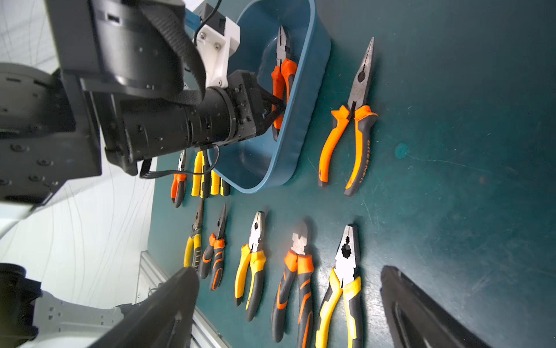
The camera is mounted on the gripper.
**whats the distance gripper tips -> the yellow pliers at (x=253, y=257)
I need it in centimetres.**
Approximately 23.1 cm

